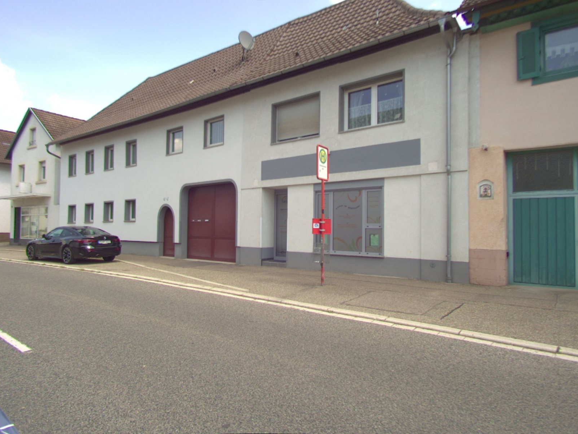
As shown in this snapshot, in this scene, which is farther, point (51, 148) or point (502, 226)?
point (51, 148)

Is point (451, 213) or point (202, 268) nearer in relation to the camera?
point (451, 213)

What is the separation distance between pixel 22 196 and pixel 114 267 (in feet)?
44.9

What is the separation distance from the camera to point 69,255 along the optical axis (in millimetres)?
12710

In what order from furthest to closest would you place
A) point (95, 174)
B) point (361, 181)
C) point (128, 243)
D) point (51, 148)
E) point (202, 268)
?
point (51, 148) > point (95, 174) > point (128, 243) > point (202, 268) > point (361, 181)

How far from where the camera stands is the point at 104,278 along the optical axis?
9.70 m

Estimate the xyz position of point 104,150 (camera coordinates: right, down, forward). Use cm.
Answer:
(-944, -329, 1783)

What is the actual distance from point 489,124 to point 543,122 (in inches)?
38.2

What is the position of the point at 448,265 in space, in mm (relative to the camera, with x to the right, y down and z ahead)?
(3742, 1110, 8790)

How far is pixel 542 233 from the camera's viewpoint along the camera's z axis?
816 cm

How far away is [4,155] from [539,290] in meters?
34.9

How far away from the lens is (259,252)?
1207 cm

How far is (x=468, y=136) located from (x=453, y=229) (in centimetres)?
211

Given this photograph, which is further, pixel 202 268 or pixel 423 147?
pixel 202 268

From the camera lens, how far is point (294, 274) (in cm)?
1034

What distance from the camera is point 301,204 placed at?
11.2 meters

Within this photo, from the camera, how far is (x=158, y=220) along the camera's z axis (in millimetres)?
15413

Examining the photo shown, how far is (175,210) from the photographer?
580 inches

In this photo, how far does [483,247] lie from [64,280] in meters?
10.4

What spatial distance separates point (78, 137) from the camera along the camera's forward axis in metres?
17.8

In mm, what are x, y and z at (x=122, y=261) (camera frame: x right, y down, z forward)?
(-6670, 1730, 13959)

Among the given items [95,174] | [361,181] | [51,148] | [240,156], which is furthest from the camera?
[51,148]

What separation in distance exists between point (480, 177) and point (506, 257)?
179cm
